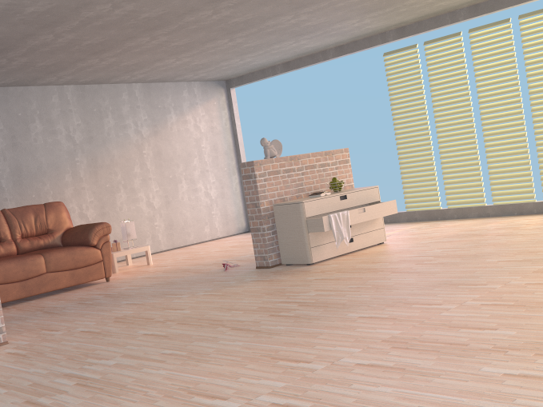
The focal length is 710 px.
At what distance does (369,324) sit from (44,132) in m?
6.59

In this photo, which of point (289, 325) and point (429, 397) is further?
point (289, 325)

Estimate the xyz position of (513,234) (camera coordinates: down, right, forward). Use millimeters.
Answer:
(293, 2266, 6554)

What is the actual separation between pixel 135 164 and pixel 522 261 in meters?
6.42

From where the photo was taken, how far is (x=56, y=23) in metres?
6.21

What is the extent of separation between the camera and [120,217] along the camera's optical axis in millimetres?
9999

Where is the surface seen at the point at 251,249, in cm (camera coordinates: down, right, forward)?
(57, -25, 893)

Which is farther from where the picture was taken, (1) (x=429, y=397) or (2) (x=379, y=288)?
(2) (x=379, y=288)

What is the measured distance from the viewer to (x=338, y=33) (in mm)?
8660

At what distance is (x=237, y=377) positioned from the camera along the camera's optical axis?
3.36 meters

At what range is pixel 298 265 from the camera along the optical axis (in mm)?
6766

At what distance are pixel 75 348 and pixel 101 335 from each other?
0.30m

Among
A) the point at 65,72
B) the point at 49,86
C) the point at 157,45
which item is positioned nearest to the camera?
the point at 157,45

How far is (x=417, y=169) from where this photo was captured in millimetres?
8992

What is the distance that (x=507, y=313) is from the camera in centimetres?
371

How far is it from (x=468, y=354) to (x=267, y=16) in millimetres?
4815

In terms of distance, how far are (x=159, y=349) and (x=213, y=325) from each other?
0.50 m

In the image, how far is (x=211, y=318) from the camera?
192 inches

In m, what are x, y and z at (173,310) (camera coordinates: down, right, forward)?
(0.81, -0.74, 5.44)

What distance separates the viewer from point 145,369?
381 centimetres

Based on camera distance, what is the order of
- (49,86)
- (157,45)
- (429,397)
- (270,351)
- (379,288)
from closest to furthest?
(429,397), (270,351), (379,288), (157,45), (49,86)

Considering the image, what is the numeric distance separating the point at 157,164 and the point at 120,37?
11.5 ft

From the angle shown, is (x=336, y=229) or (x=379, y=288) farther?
(x=336, y=229)
